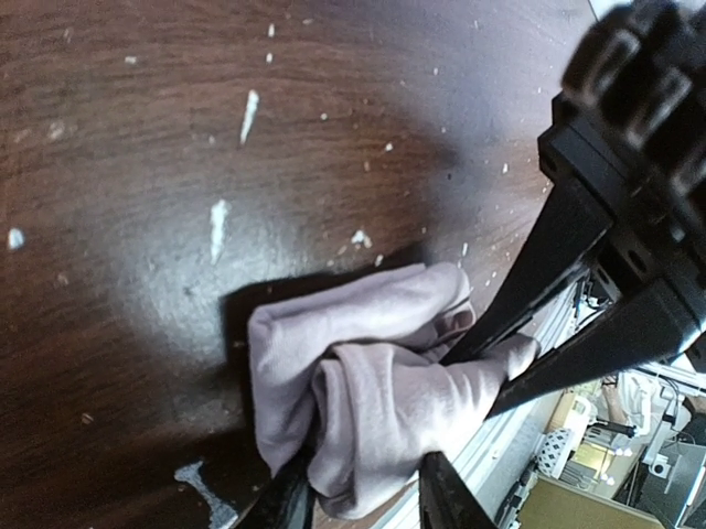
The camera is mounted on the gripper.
Which has the larger distance to the camera, the spot at column 644, row 278 or the spot at column 466, row 205?
the spot at column 466, row 205

How far from the spot at column 415, row 63 is the spot at column 506, row 359?
96mm

Which has the larger distance to the camera, the spot at column 487, row 487 or the spot at column 649, row 412?
the spot at column 649, row 412

Calculate the distance from the spot at column 644, row 278 to the spot at column 487, row 487.
363mm

